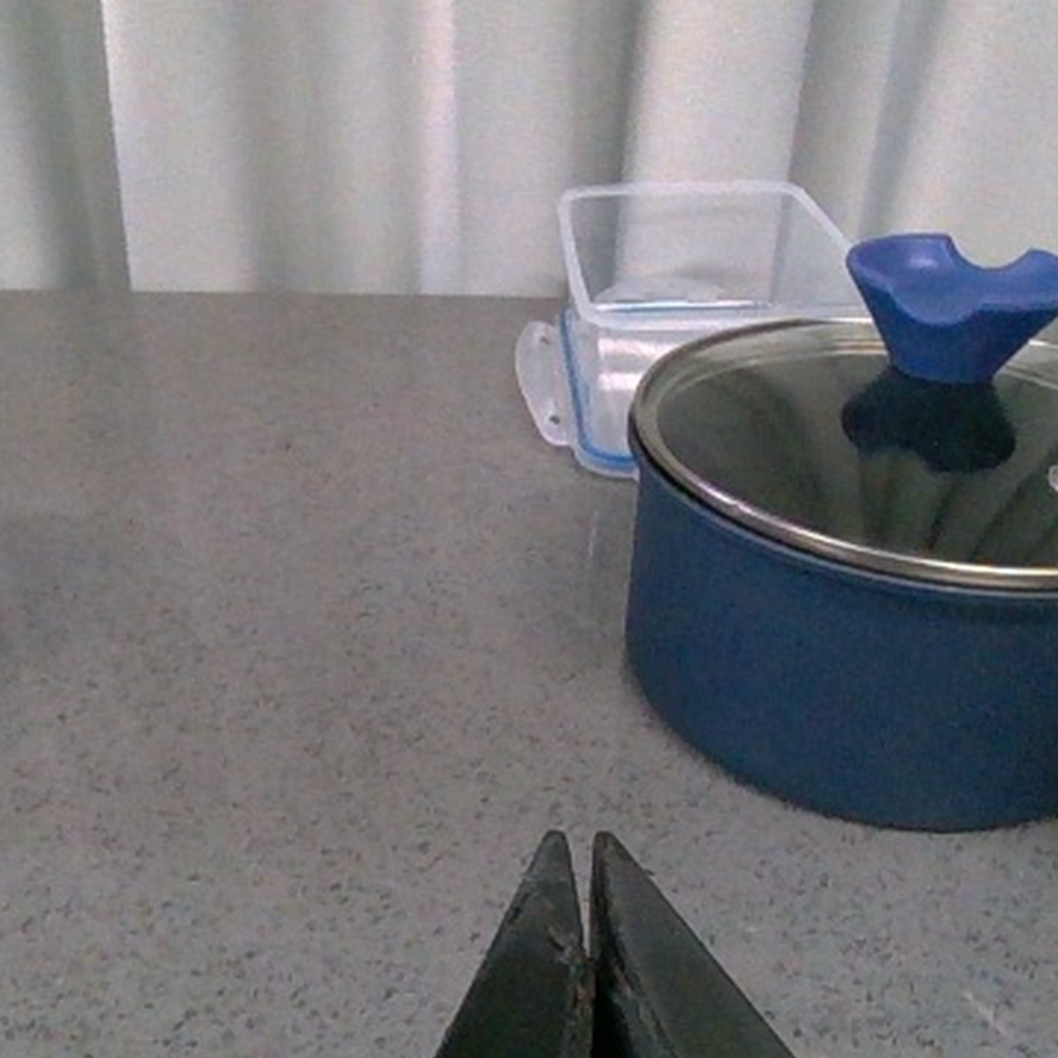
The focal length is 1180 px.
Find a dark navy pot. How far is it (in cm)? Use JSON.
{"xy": [909, 596], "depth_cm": 27.8}
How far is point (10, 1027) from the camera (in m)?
0.270
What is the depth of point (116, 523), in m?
0.477
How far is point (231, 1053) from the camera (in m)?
0.265
